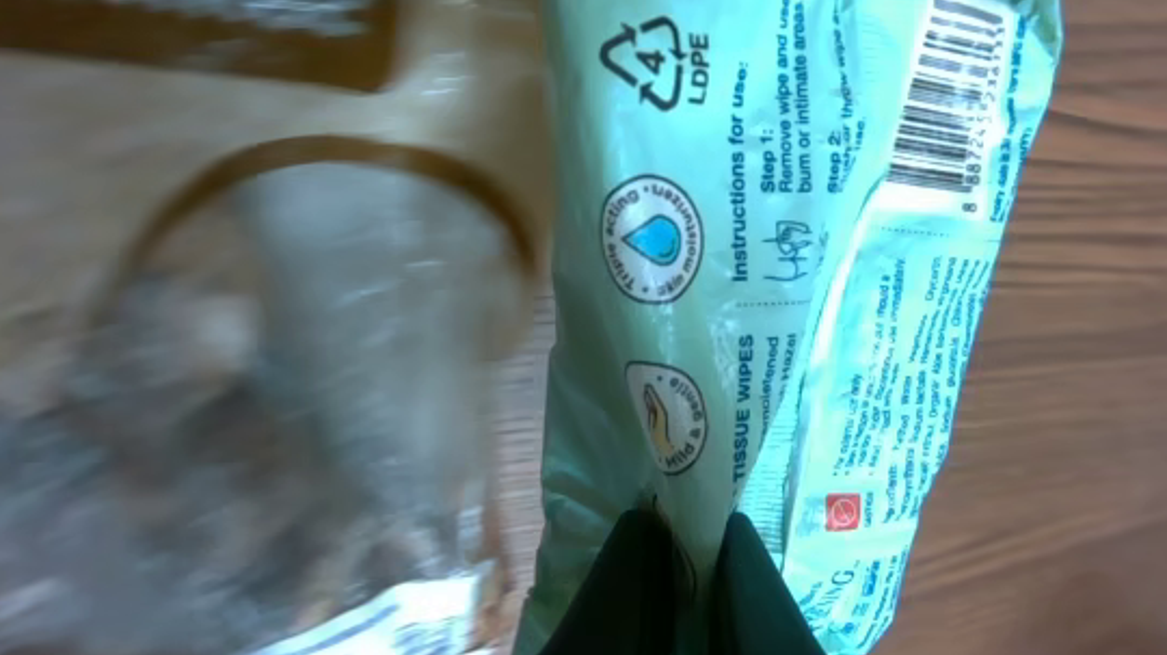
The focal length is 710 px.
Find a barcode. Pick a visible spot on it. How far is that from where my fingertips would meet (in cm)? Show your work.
Where the fingertips would meet: pixel (667, 548), depth ≈ 9.5 cm
Barcode: pixel (943, 137), depth ≈ 8.4 cm
Forward = object depth - fingertip depth = 8.4 - 9.5 = -1.1 cm
Right of the fingertips ≈ 3.3 cm
Down from the fingertips ≈ -5.3 cm
Straight-line distance = sqrt(forward^2 + right^2 + down^2) = sqrt((-1.1)^2 + 3.3^2 + (-5.3)^2) = 6.3 cm
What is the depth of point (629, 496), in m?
0.082
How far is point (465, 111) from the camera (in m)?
0.121
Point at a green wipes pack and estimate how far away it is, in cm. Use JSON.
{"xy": [805, 70], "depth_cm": 7.4}
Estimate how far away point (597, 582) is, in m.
0.071
